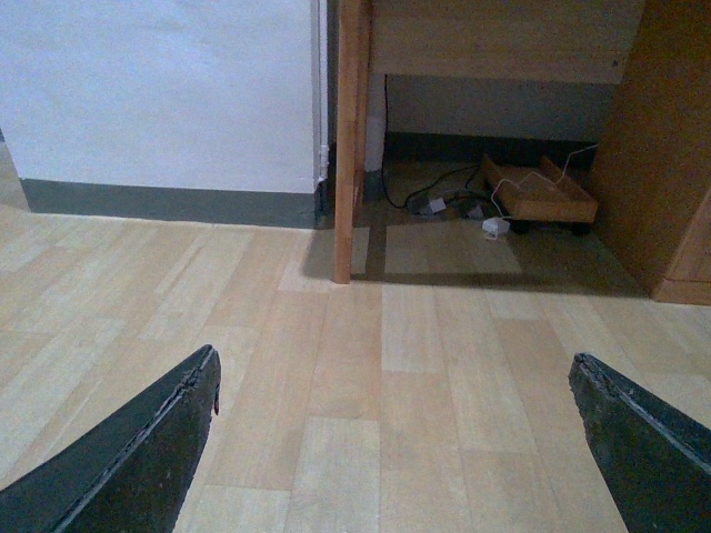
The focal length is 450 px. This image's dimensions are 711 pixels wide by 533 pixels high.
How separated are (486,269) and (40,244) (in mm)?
1161

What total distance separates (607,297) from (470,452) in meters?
0.614

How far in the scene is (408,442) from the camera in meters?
0.687

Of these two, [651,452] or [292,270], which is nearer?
[651,452]

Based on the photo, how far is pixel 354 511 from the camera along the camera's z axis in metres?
0.590

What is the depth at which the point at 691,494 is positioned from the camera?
70mm

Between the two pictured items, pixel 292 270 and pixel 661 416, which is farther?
pixel 292 270

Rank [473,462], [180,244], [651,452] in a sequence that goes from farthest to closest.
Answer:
[180,244] > [473,462] > [651,452]

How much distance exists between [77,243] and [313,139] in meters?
0.686

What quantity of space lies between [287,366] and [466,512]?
38.9 centimetres

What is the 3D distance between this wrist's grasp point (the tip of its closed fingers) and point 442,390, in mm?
721

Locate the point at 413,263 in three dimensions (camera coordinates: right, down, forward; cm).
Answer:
(15.3, -2.4, 115.3)

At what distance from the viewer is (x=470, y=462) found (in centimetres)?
65.9

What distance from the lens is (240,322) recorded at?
92.9 cm

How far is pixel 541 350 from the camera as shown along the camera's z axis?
88.3 centimetres

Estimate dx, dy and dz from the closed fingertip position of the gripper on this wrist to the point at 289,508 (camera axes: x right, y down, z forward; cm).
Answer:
(-9.7, 29.5, 49.1)

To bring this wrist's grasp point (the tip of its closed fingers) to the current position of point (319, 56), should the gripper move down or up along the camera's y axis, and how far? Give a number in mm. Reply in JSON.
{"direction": "up", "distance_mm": 522}

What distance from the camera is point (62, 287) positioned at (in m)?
1.002

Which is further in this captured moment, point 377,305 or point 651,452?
point 377,305

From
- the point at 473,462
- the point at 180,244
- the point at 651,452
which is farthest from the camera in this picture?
the point at 180,244

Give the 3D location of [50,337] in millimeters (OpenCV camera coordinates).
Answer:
(-599, 126, 864)

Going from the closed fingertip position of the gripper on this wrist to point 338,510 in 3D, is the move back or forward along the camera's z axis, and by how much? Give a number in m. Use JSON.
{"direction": "forward", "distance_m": 0.490}

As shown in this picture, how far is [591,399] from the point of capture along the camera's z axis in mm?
92

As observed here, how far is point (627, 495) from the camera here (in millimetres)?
83

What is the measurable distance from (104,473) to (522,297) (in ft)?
3.512

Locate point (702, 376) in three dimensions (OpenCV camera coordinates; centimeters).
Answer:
(65.8, 19.7, 83.1)

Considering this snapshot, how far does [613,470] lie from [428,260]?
3.585ft
